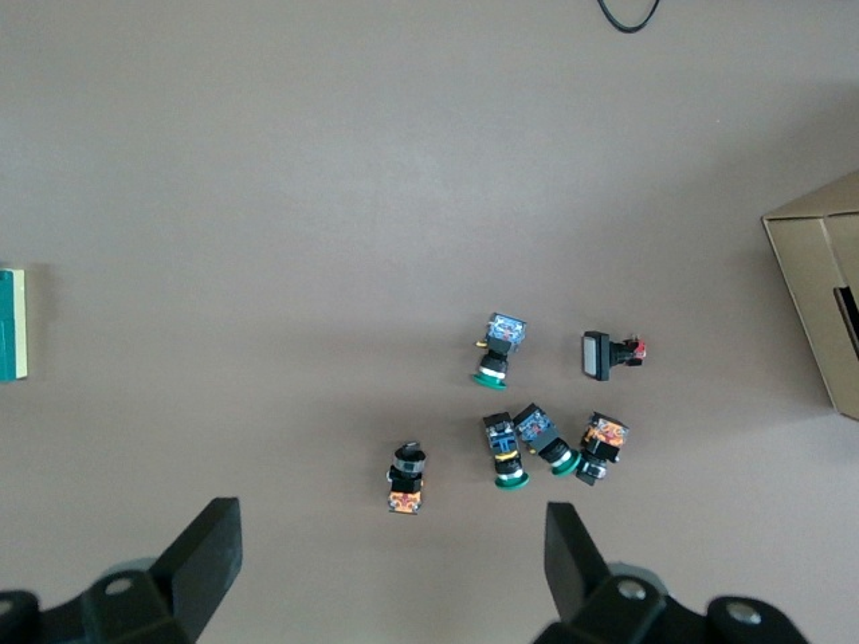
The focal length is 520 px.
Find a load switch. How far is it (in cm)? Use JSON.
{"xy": [12, 325], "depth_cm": 55.2}
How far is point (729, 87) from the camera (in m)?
0.54
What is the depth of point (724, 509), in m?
0.61
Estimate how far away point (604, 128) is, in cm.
54.7
